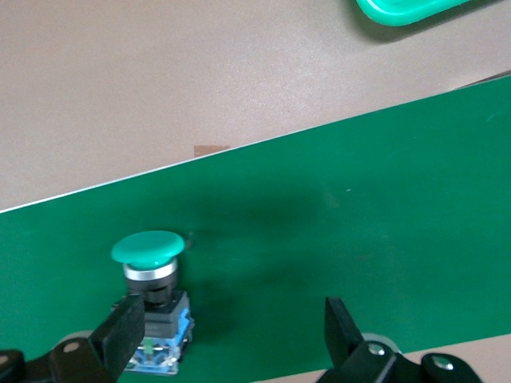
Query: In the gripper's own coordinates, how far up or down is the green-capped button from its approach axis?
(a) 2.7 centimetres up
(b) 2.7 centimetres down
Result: a
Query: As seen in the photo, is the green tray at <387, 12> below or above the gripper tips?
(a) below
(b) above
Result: b
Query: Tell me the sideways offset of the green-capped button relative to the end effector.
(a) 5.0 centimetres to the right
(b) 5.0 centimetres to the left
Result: b
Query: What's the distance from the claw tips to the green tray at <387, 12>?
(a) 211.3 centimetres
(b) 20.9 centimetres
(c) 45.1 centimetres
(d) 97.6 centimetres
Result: b
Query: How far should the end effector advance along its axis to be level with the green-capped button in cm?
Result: 0.8 centimetres
